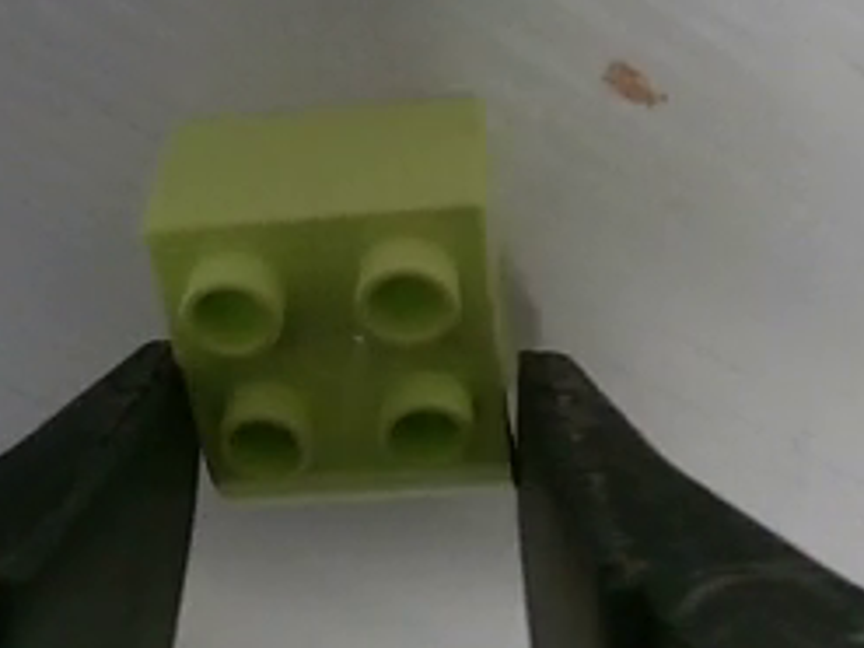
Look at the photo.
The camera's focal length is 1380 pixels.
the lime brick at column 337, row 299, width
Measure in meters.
0.033 m wide.

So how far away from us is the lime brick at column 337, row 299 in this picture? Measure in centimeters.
13.0 cm.

